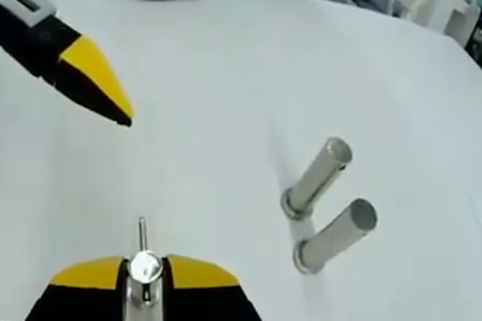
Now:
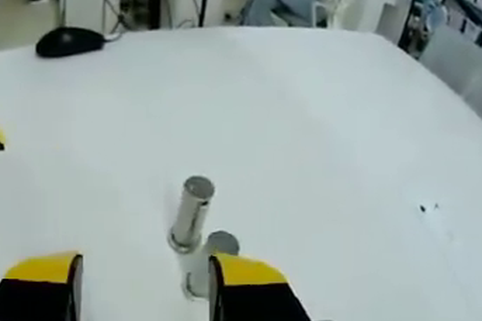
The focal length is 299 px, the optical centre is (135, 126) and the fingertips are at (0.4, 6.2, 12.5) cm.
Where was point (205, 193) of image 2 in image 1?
[345, 157]
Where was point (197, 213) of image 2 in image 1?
[330, 177]
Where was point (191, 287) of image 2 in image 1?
[303, 257]
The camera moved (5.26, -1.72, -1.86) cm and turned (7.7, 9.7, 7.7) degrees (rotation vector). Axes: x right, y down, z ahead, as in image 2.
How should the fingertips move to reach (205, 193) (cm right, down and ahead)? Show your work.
Same point in image 1: (345, 157)
Lens distortion: too large to triangulate
Estimated depth ≈ 17.0 cm
Right of the camera ≈ 4.2 cm
Down from the camera ≈ 4.0 cm
From the fingertips = (right, down, depth) − fingertips = (4.2, 4.0, 17.0) − (0.4, 6.2, 12.5) = (3.8, -2.2, 4.5) cm
Is that point where the fingertips would close? no
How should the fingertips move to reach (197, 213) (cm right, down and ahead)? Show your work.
Same point in image 1: (330, 177)
Lens distortion: too large to triangulate
Estimated depth ≈ 17.7 cm
Right of the camera ≈ 3.8 cm
Down from the camera ≈ 5.4 cm
From the fingertips = (right, down, depth) − fingertips = (3.8, 5.4, 17.7) − (0.4, 6.2, 12.5) = (3.4, -0.8, 5.2) cm
Is that point where the fingertips would close? no
